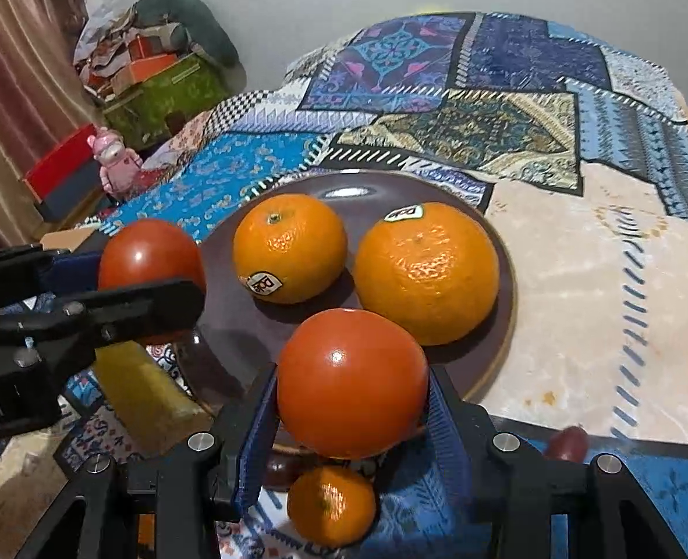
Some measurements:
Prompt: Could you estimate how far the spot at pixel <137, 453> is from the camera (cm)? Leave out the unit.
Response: 15.3

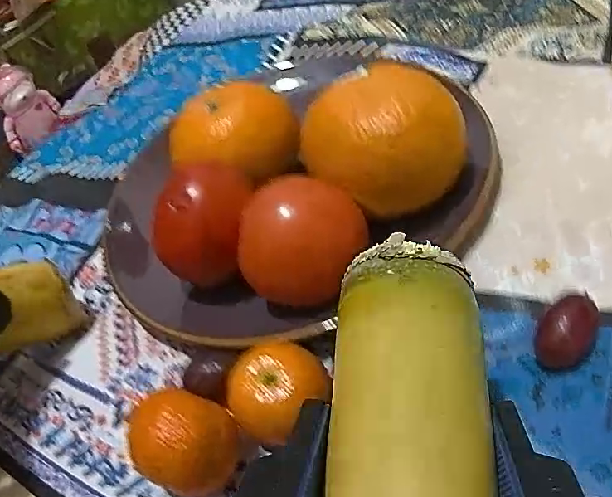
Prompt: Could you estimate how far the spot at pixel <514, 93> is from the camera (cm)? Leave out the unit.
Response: 25.0

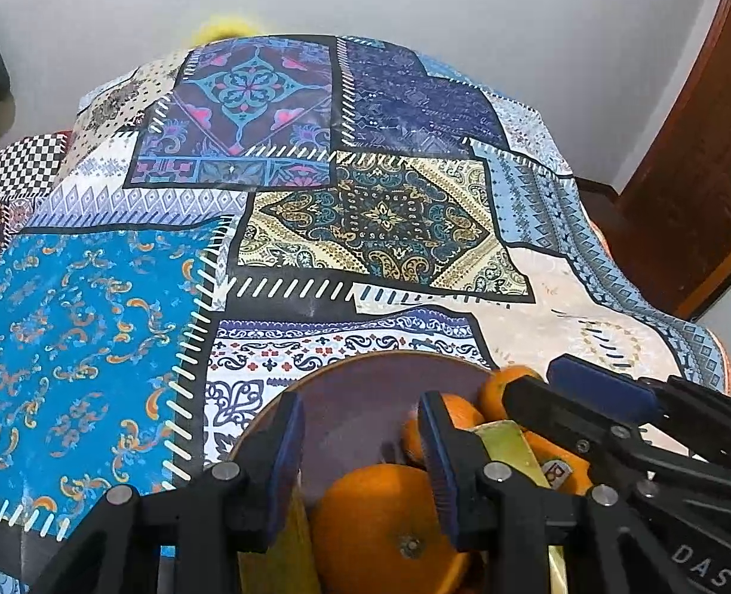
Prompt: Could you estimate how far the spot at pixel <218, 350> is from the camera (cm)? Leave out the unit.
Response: 18.4

